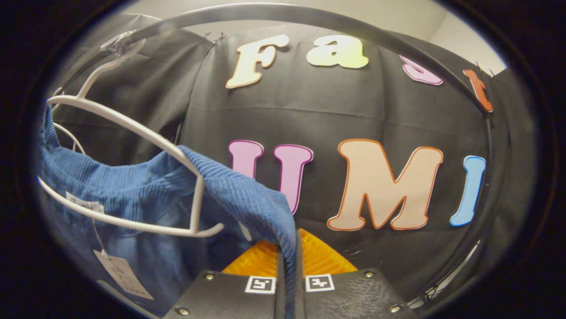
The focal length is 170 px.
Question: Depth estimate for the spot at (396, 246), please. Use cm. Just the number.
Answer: 36.7

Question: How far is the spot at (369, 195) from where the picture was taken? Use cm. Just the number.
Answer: 39.9

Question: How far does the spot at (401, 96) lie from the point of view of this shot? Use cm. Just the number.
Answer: 41.0

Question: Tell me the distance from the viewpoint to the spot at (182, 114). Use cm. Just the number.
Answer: 69.1

